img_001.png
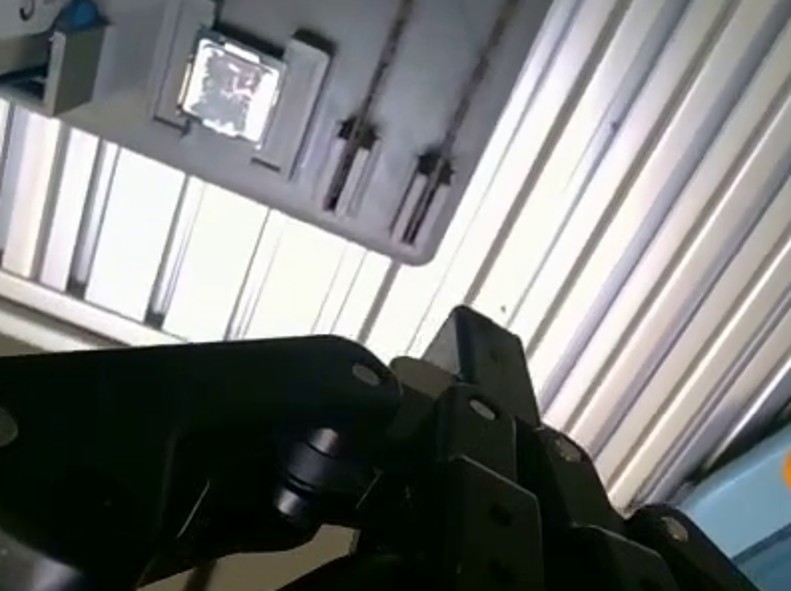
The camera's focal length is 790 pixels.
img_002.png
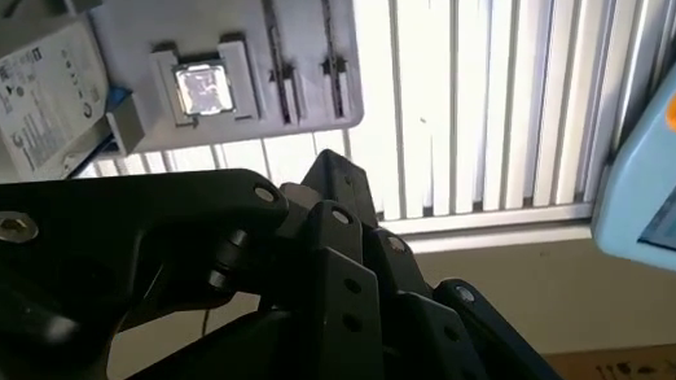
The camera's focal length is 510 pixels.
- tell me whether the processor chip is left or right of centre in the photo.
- Left.
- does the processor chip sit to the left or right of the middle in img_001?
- Left.
